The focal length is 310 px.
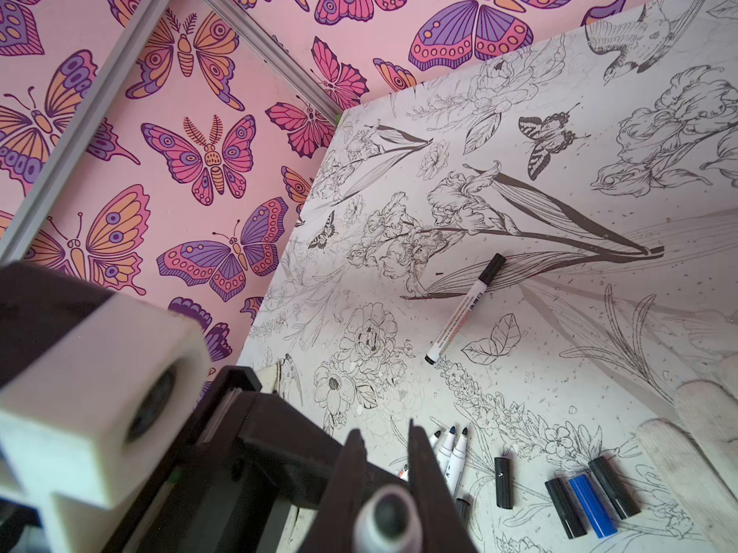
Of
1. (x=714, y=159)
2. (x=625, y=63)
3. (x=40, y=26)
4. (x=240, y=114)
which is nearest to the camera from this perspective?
(x=714, y=159)

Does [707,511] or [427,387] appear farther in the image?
[427,387]

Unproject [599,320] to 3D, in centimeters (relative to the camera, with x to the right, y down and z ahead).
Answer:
(19.8, 3.5, 25.8)

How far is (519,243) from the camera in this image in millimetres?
332

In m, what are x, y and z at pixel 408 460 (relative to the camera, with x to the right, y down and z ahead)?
(0.011, 0.045, 0.082)

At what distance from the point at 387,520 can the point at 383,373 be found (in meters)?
0.347

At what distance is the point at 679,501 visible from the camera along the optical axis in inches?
7.56

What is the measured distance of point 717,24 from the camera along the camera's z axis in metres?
0.268

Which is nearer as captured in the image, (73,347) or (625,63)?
(73,347)

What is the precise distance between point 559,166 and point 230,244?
25.89 inches

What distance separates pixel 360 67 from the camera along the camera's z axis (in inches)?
25.01

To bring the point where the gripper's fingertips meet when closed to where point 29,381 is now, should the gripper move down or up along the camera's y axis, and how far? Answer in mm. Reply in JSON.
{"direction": "up", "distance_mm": 32}

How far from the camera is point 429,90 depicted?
54.8 cm

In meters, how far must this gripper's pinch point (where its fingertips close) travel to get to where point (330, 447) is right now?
0.038

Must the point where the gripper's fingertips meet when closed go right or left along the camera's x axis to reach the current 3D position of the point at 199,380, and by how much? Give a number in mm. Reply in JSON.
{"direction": "left", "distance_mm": 51}

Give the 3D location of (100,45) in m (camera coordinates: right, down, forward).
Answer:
(-0.453, -0.365, 0.544)

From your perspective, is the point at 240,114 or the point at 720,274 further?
the point at 240,114

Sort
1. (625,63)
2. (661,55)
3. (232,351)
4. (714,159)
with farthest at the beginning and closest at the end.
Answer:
(232,351), (625,63), (661,55), (714,159)

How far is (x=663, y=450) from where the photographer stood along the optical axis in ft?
0.668

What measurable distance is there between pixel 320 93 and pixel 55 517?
2.729 feet

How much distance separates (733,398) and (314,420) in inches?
17.15

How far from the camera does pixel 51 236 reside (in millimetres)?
552

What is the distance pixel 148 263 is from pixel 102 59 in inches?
13.18

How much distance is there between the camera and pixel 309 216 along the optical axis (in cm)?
69.3

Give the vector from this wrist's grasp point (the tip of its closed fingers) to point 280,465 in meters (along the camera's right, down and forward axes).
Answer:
(-0.040, 0.019, 0.028)

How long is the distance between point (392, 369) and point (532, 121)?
33.8cm

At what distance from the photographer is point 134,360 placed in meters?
0.067
